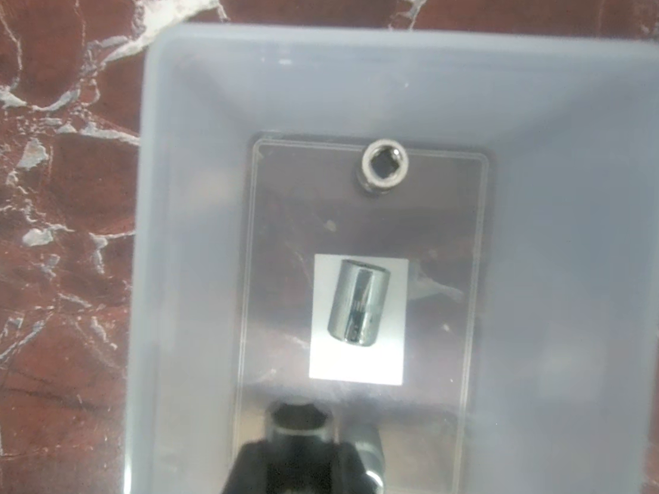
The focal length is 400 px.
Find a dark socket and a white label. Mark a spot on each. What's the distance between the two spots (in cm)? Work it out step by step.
Dark socket: pixel (299, 426), depth: about 8.6 cm
White label: pixel (364, 364), depth: about 15.5 cm
Difference across the image: about 2.7 cm
Depth difference = 15.5 - 8.6 = 6.9 cm
Distance = sqrt(difference across the image^2 + depth difference^2) = sqrt(2.7^2 + 6.9^2) = 7.4 cm
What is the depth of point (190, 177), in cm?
10.5
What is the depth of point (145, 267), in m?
0.089
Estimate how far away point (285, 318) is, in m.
0.158
